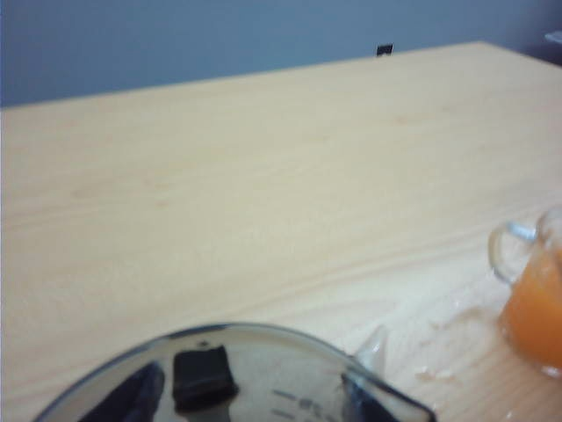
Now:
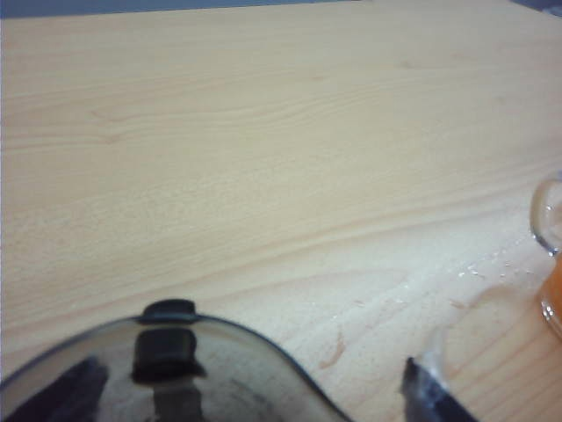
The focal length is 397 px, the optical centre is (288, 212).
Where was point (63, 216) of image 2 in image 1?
[133, 268]
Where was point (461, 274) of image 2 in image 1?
[439, 302]
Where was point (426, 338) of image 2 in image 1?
[409, 351]
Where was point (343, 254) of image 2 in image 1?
[346, 289]
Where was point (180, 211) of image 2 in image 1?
[219, 260]
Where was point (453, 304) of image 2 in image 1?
[431, 325]
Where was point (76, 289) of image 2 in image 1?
[150, 323]
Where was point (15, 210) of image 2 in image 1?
[97, 265]
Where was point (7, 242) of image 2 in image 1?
[95, 289]
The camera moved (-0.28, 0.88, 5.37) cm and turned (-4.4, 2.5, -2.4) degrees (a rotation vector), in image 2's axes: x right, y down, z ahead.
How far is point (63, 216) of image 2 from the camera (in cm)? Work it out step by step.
In image 1: (133, 268)
Lens distortion: small
Without the rotation = (133, 268) rotated by (4.4, -2.5, 2.4) degrees = (112, 231)
Parallax in x = 112 - 63 = 49 px
Pixels from centre = 112 - 288 = -176 px
Depth = (focal length × move right - pixels from centre × move ahead) / parallax = (397 × (-0.28) - (-176) × 5.37) / 49 = (-111.16 - (-945.12)) / 49 = 833.96 / 49 = 17.0 cm
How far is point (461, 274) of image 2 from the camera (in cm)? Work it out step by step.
In image 1: (439, 302)
Lens distortion: small
Without the rotation = (439, 302) rotated by (4.4, -2.5, 2.4) degrees = (414, 275)
Parallax in x = 414 - 461 = -47 px
Pixels from centre = 414 - 288 = 126 px
Depth = (focal length × move right - pixels from centre × move ahead) / parallax = (397 × (-0.28) - 126 × 5.37) / (-47) = (-111.16 - 676.62) / (-47) = -787.78 / (-47) = 16.8 cm
